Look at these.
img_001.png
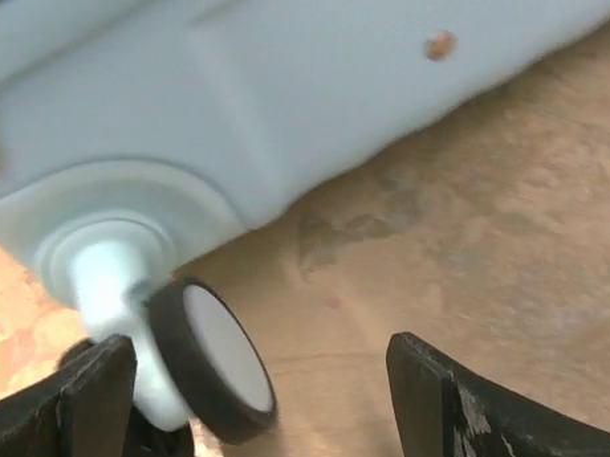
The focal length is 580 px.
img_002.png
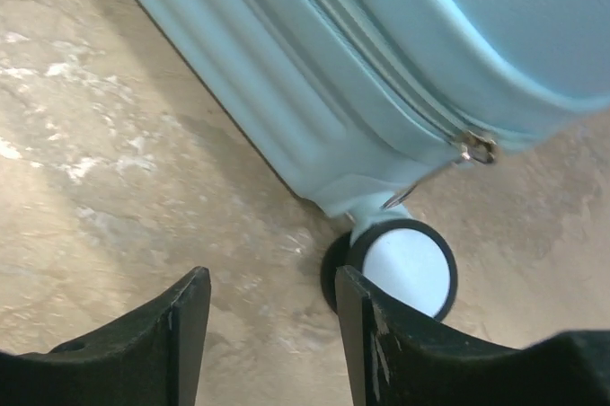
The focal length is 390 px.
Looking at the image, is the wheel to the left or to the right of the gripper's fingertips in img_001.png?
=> left
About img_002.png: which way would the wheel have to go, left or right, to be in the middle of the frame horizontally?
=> left
